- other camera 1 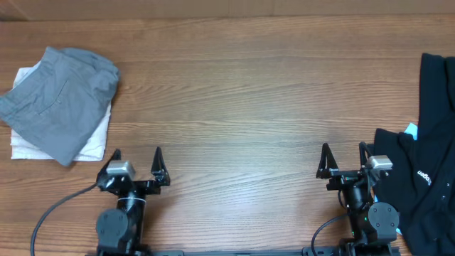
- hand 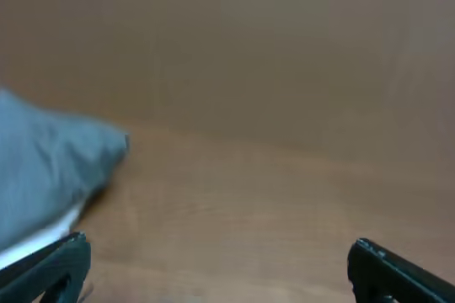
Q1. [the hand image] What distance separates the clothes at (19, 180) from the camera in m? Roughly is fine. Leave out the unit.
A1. 0.26

